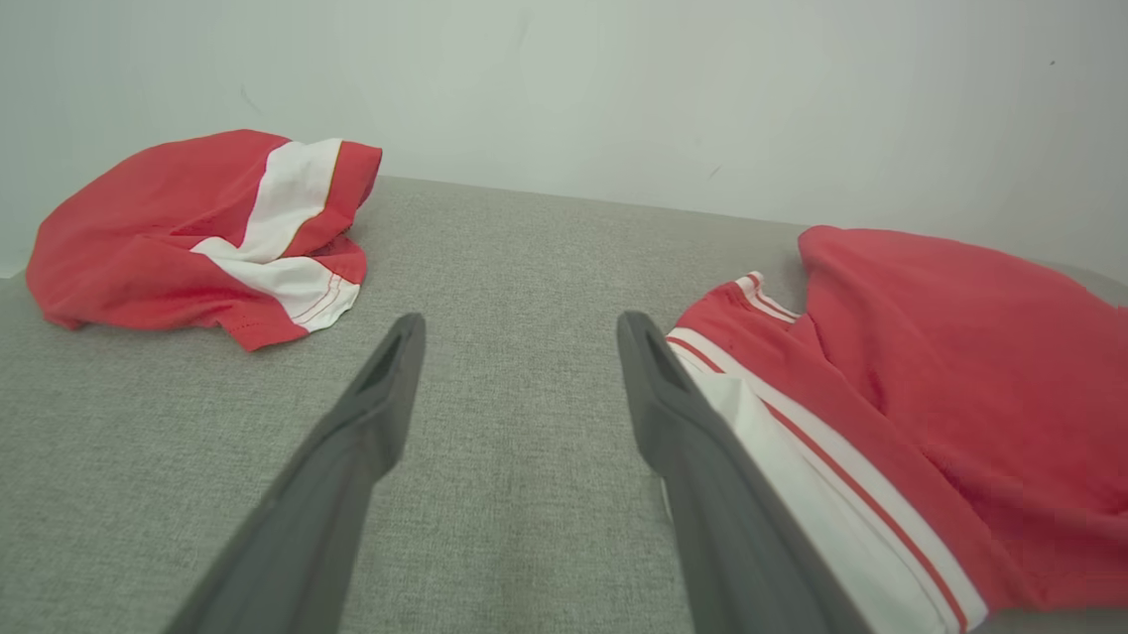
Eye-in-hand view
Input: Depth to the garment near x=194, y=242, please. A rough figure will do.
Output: I'd estimate 25 centimetres.
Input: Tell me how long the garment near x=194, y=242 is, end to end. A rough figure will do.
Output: About 20 centimetres, I think.
